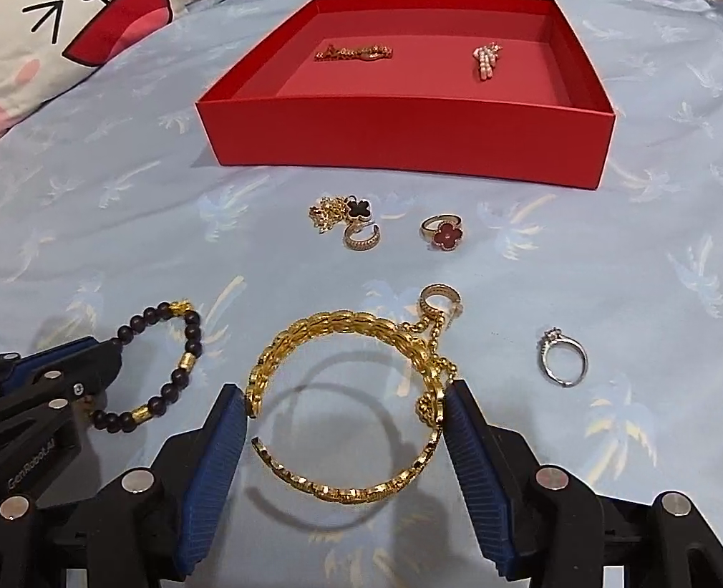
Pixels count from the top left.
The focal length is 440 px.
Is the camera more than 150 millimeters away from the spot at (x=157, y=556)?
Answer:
Nope
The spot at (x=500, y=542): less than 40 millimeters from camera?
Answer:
Nope
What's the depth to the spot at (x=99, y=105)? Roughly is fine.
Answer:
410 millimeters
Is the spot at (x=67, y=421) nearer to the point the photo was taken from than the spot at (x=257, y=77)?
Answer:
Yep
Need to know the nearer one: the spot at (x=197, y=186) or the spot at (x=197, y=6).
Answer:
The spot at (x=197, y=186)
